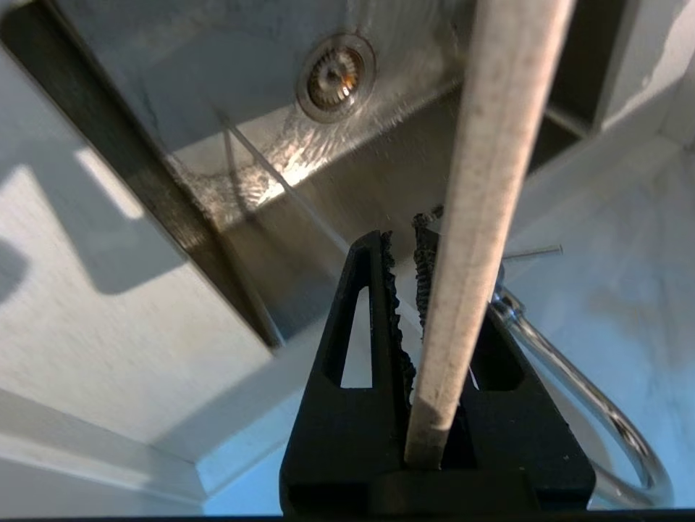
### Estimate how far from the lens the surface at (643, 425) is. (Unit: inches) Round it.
23 inches

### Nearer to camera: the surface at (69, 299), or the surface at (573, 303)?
the surface at (69, 299)

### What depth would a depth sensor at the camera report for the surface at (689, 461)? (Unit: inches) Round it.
22 inches

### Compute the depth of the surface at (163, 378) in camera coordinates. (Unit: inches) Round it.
18 inches

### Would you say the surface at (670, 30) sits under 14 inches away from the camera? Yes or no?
no

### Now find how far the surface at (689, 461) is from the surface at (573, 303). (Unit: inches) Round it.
9 inches

